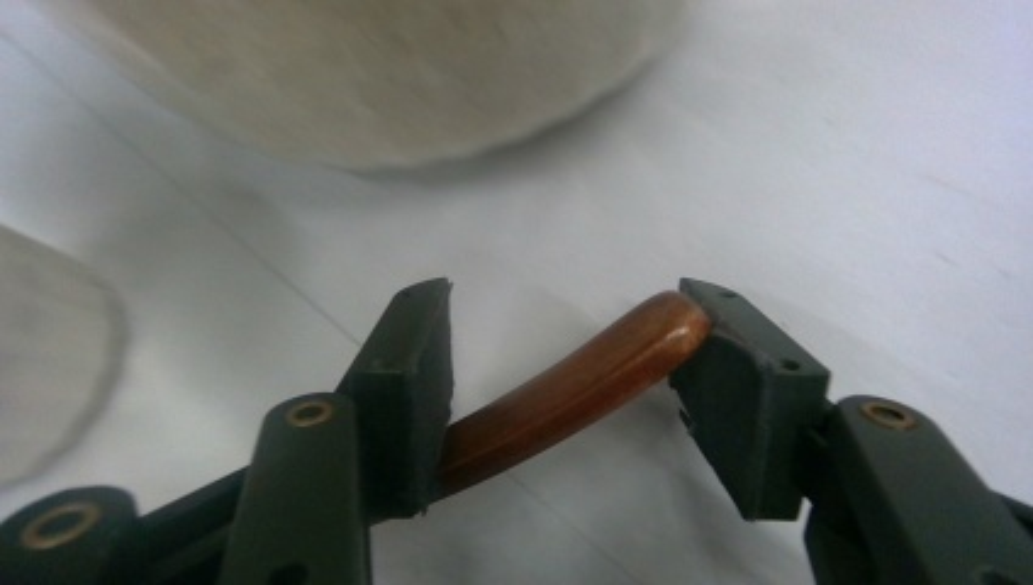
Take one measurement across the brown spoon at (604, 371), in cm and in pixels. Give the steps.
Real size ≈ 4.9 cm
Edges: (440, 477), (701, 310)
Size in the image = √((701 - 440)² + (477 - 310)²) = 310 px
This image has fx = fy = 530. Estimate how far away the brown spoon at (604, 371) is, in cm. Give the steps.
Depth = focal length × real size / size in the image = 530 × 4.9 / 310 = 8.4 cm
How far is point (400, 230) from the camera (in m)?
0.14
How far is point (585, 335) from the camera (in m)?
0.12
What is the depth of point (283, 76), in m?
0.09
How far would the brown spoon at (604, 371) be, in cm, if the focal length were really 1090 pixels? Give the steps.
Depth = focal length × real size / size in the image = 1090 × 4.9 / 310 = 17.2 cm
